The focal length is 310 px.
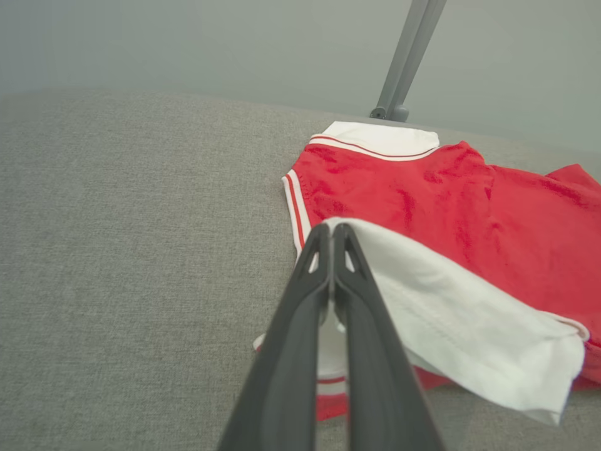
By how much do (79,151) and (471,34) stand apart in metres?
0.699

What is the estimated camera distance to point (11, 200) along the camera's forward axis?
0.790 feet

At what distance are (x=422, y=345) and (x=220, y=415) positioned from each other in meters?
0.121

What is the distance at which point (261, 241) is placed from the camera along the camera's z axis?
0.782 ft

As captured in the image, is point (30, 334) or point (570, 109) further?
point (570, 109)

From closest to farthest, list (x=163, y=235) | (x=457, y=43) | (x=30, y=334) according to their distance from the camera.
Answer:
(x=30, y=334), (x=163, y=235), (x=457, y=43)

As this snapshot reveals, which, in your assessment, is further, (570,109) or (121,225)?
(570,109)

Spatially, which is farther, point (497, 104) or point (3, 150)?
point (497, 104)

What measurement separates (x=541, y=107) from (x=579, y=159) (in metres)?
0.367

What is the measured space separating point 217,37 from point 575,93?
0.831 meters

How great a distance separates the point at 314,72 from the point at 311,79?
17 mm

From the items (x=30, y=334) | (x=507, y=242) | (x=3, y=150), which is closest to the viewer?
(x=30, y=334)

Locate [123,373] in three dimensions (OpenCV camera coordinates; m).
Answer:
(-0.098, 0.082, 0.176)

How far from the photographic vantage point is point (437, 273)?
10.8 centimetres

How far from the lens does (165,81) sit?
2.095ft

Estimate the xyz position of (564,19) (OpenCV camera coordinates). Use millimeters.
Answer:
(535, -419, 542)

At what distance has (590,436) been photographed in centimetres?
18.4

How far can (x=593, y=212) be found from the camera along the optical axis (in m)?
0.302

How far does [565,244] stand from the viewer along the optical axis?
26.5 cm

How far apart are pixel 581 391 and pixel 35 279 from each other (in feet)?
1.245

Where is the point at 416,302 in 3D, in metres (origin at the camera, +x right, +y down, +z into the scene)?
(0.043, 0.028, 0.110)

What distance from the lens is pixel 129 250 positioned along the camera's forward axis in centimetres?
22.2

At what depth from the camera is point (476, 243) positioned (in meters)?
0.250
